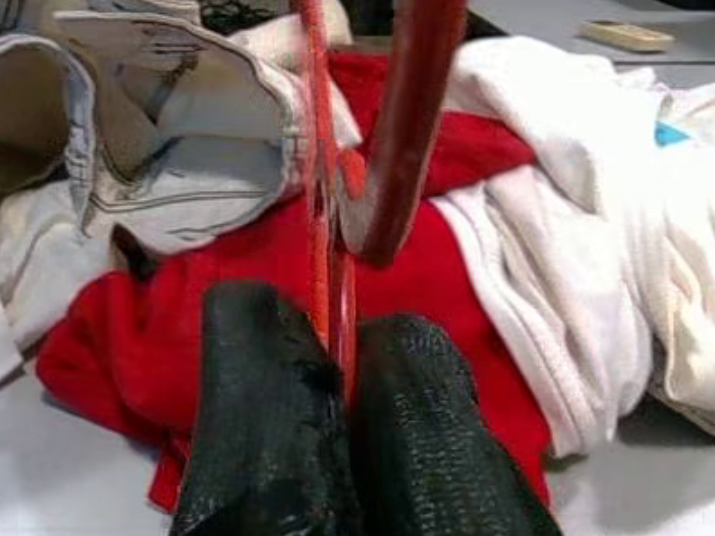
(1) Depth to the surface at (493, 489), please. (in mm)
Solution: That's 63 mm.
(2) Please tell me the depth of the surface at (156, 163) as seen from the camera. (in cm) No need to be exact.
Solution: Maybe 41 cm.
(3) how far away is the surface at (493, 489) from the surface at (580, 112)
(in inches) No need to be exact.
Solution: I get 15 in.
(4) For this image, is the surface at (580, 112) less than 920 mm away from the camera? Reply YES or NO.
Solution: YES.
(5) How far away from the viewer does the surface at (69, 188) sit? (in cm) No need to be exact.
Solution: 39 cm from the camera.
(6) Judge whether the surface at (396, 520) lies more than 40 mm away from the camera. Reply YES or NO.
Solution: YES.
